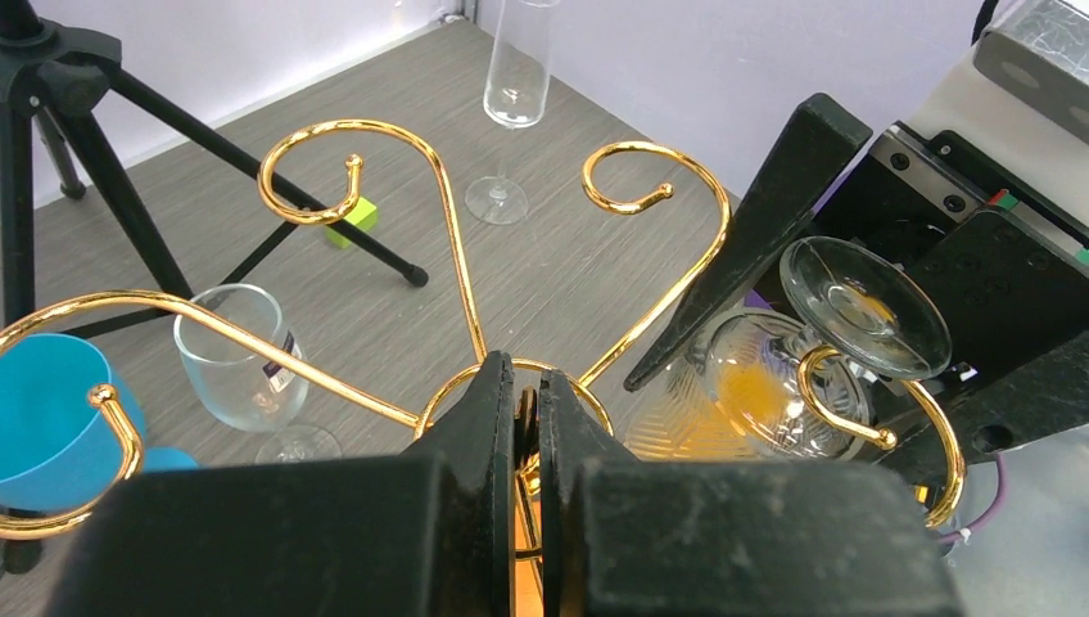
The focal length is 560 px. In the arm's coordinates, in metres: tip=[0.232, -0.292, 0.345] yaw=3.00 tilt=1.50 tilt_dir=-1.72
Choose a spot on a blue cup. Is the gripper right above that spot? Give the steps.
Blue cup: pixel (62, 427)
Spot straight below the gripper: (456, 590)
Gap right in the picture ≈ -0.256 m
Gap up in the picture ≈ 0.070 m
Picture right, in the arm's axes = (cos(yaw), sin(yaw)) = (cos(3.00), sin(3.00)) = (-0.990, 0.141)
Picture up, in the arm's axes = (-sin(yaw), cos(yaw)) = (-0.141, -0.990)
Move = gap right * picture right + gap up * picture up = -0.256 * (-0.990, 0.141) + 0.070 * (-0.141, -0.990) = (0.244, -0.105) m
Target = tip + move = (0.232, -0.292) + (0.244, -0.105) = (0.476, -0.397) m
Distance to move = sqrt(0.244^2 + (-0.105)^2) = 0.266 m
Lined up (within 0.02 m)? 0.266 >= 0.02, so no
